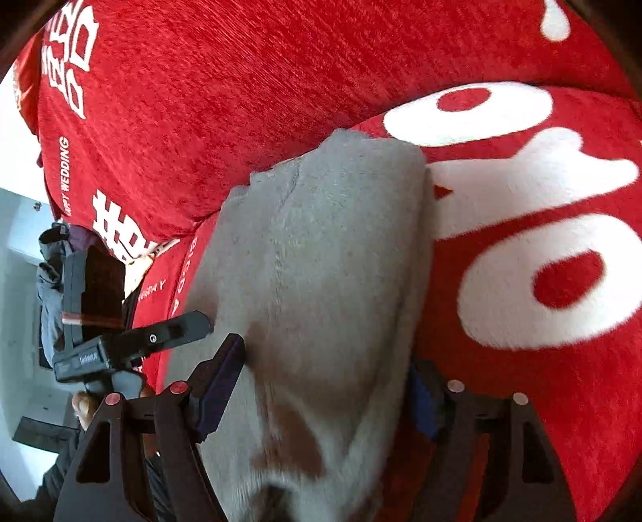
* **depth of the spot at pixel (x=414, y=105):** 13.3 cm
* **the spot at pixel (x=484, y=301) depth estimate:** 8.7 cm
* **the spot at pixel (x=379, y=347) camera range:** 9.2 cm
* **the spot at pixel (x=465, y=322) depth value:** 9.0 cm
